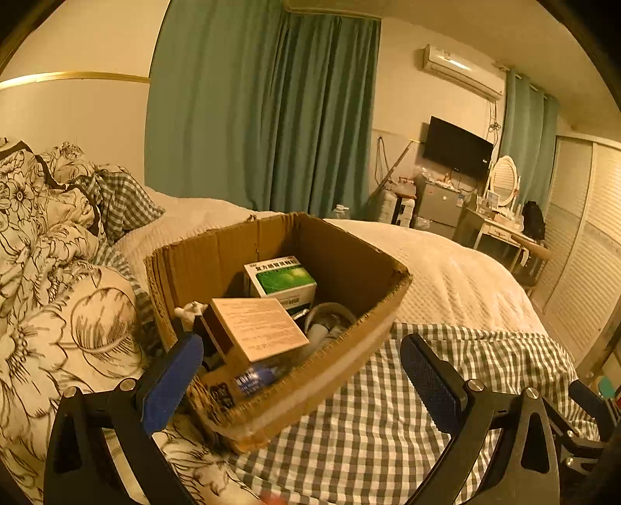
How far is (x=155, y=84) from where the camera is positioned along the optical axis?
1.950 feet

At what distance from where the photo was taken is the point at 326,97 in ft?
6.006

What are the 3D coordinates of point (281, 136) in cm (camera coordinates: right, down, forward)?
(-19.5, -124.0, 206.3)

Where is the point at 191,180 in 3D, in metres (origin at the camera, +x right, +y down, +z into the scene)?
(-0.587, -0.453, 1.116)

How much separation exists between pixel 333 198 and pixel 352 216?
0.834 feet

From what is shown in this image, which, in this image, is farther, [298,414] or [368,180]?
[368,180]

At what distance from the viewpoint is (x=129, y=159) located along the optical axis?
2.064 feet

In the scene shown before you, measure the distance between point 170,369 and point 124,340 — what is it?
15.1 centimetres

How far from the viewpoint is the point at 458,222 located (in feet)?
5.756

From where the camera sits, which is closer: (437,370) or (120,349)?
(437,370)

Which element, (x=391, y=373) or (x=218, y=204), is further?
(x=218, y=204)

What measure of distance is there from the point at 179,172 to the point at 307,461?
1.207 meters

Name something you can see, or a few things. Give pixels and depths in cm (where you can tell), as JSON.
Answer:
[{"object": "white tube", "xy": [323, 329]}, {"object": "tan printed carton", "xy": [255, 326], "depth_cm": 21.4}, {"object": "open cardboard box", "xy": [388, 288]}]

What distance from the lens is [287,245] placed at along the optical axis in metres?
0.390

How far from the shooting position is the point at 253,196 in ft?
6.742

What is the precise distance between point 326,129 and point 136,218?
1989mm

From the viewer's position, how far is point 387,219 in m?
1.801

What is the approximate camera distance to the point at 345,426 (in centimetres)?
22.9
